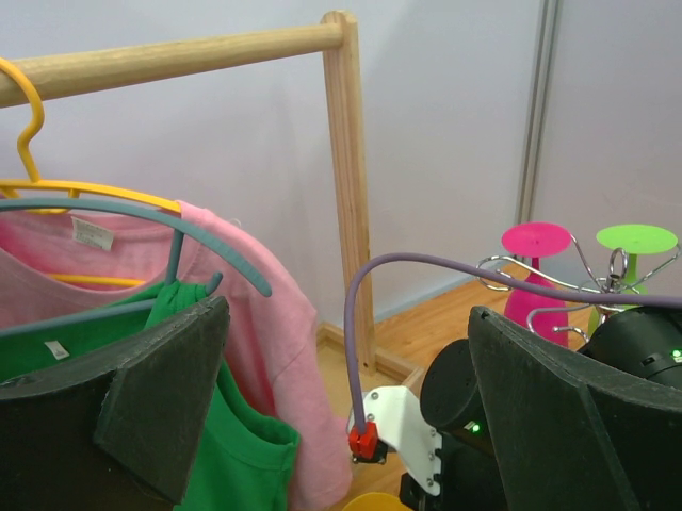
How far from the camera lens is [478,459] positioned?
286mm

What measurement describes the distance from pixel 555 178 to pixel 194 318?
3.268 ft

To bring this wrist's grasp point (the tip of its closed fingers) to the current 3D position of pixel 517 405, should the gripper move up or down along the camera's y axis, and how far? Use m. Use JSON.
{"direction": "down", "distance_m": 0.019}

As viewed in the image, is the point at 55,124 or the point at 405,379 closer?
the point at 55,124

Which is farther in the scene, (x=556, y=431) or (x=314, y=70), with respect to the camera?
(x=314, y=70)

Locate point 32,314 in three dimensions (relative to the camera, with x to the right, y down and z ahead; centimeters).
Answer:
(-27.4, 4.8, 35.7)

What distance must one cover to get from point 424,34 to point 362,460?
0.70m

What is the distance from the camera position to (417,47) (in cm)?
73.0

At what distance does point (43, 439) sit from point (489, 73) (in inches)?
36.66

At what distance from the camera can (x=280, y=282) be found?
0.33m

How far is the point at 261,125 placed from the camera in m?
0.65

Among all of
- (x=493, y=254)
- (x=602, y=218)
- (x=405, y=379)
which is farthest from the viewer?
(x=493, y=254)

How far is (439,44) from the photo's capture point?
749mm

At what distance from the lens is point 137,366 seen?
0.289 feet

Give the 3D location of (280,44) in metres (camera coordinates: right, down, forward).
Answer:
(-0.068, -0.219, 0.421)

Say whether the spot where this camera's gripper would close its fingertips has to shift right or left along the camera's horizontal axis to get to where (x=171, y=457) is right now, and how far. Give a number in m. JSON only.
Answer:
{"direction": "left", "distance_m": 0.044}

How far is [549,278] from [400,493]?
277 mm

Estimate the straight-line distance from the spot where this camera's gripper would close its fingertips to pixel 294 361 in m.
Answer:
0.22

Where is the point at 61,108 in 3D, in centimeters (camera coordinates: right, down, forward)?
(-36.0, -19.0, 51.6)

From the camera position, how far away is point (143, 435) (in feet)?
0.30

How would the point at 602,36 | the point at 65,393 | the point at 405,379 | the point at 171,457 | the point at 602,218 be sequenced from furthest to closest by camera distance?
1. the point at 602,218
2. the point at 602,36
3. the point at 405,379
4. the point at 171,457
5. the point at 65,393

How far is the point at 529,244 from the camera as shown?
0.48 meters

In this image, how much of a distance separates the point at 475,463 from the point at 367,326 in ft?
1.39

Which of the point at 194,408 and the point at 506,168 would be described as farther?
the point at 506,168

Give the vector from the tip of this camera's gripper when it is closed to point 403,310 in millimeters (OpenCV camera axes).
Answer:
(125, 96, 783)

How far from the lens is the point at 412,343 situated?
837 mm

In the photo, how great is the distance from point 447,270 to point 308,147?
1.577 feet
